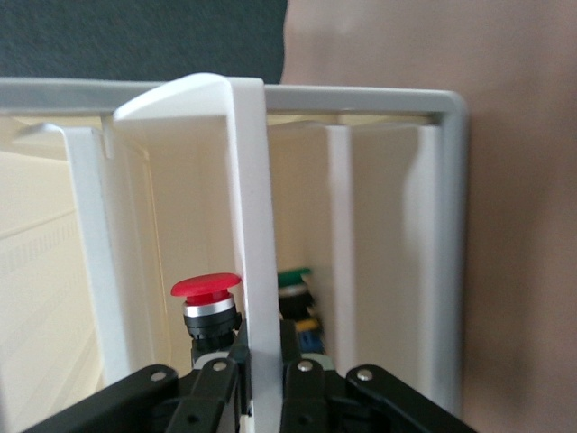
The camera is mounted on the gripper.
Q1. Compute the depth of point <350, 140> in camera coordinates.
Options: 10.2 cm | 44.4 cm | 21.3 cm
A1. 21.3 cm

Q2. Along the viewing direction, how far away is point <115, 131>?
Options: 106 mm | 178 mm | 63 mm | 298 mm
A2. 178 mm

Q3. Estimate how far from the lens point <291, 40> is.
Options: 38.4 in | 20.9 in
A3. 20.9 in

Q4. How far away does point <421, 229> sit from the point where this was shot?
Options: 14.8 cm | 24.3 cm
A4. 24.3 cm

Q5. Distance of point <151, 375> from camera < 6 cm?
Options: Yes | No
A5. No

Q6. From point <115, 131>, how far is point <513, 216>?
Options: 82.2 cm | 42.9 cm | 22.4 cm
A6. 22.4 cm

